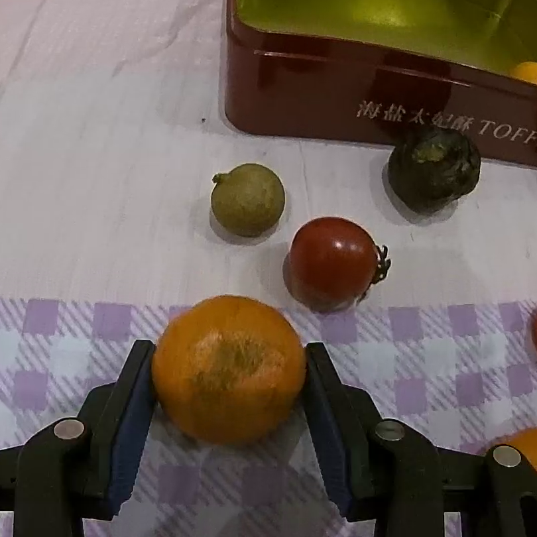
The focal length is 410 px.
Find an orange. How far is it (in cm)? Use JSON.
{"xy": [229, 367], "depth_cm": 9.6}
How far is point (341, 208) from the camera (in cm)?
15.5
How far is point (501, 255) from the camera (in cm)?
14.7
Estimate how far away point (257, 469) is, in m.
0.11
